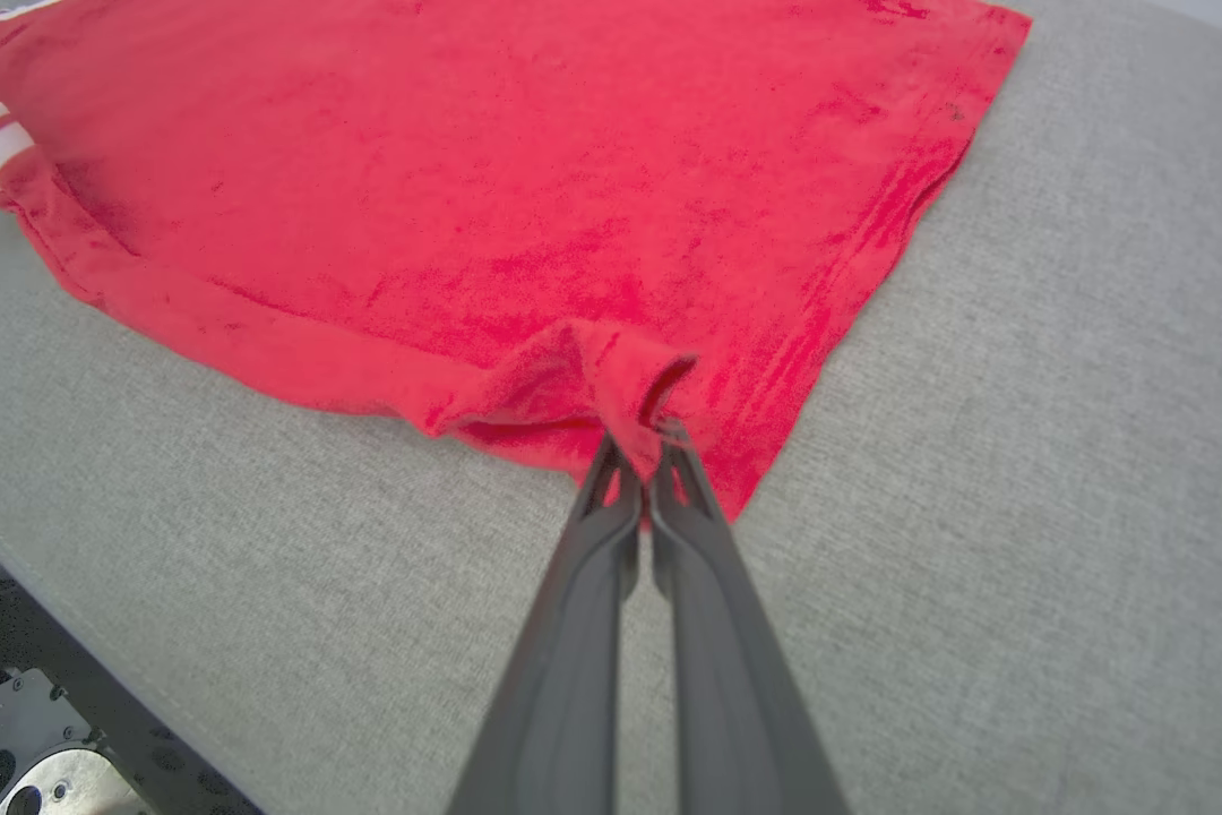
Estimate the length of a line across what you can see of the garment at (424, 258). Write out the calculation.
Actual size ≈ 31.0 cm
Endpoints: (45, 258), (896, 258)
Size in pixels = 896 - 45 = 851 px
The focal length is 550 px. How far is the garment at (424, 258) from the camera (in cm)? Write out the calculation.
Depth = focal length × actual size / size in pixels = 550 × 31.0 / 851 = 20.0 cm
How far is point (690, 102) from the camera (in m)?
0.219
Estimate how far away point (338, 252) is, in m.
0.200
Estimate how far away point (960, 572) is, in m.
0.154
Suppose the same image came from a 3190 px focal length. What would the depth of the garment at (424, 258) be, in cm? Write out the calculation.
Depth = focal length × actual size / size in pixels = 3190 × 31.0 / 851 = 116.2 cm
